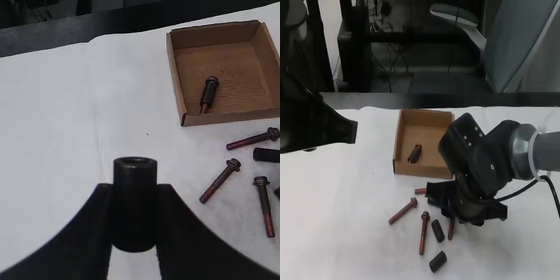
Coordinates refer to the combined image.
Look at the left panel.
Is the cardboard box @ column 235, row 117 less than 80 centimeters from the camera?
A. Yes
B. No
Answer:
A
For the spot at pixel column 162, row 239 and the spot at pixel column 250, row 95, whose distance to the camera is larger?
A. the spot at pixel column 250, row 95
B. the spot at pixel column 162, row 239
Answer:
A
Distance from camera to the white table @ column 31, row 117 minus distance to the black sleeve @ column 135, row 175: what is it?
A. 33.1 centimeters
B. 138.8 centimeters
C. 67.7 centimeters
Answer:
A
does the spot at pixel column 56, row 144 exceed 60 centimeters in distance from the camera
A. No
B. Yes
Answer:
A
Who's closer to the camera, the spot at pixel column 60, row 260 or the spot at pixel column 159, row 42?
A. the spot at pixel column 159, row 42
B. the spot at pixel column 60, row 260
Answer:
B
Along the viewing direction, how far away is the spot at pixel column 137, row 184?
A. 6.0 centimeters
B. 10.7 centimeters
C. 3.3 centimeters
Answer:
B
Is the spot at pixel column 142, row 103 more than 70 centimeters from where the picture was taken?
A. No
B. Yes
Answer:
A
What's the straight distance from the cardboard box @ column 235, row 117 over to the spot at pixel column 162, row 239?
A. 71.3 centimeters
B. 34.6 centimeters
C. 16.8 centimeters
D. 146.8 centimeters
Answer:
B
